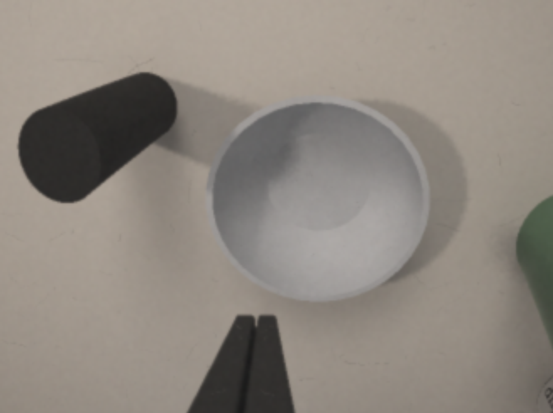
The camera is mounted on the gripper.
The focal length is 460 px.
How much more must the gripper move forward for its fingers to be level with the cylinder at (x=94, y=135) (mm)? Format: JSON
=> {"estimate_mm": 48}
Figure out the three-component gripper-frame offset to the surface at (x=14, y=172). I need it in mm. Format: JSON Use signs: + is left and up and forward.
=> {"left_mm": 159, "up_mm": 1, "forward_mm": 141}
Before grasping the cylinder at (x=94, y=135), what lateral and vertical alignment move is needed (mm)? Format: JSON Count left and up as positive.
=> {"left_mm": 57, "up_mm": 40}
aligned with the bowl at (x=318, y=198) within 40 millimetres? Format: JSON
=> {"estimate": true}
How big is the sideways gap from the hand to the surface at (x=491, y=314), and which way (mm)? Format: JSON Positive means left.
=> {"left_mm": -126}
Is the bowl at (x=318, y=198) beyond where the jaws end up after a 70 millimetres advance along their pointing direction? Format: JSON
=> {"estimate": true}
